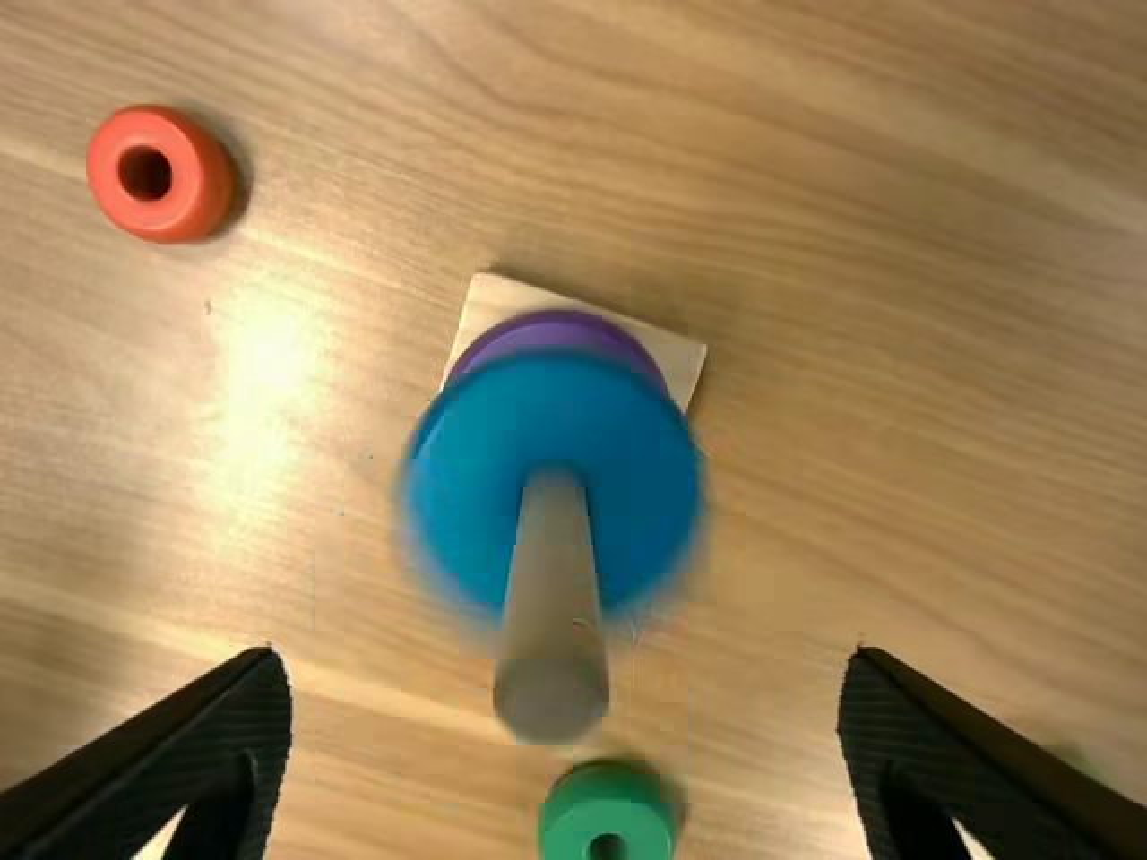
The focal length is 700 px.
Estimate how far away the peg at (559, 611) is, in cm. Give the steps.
True size: about 1.3 cm
Endpoints: (506, 611), (599, 611)
Apparent size = 599 - 506 = 93 px
Distance = focal length * true size / apparent size = 700 * 1.3 / 93 = 9.8 cm
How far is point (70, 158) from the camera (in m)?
0.237
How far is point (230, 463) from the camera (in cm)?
26.2
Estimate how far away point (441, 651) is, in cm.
28.2
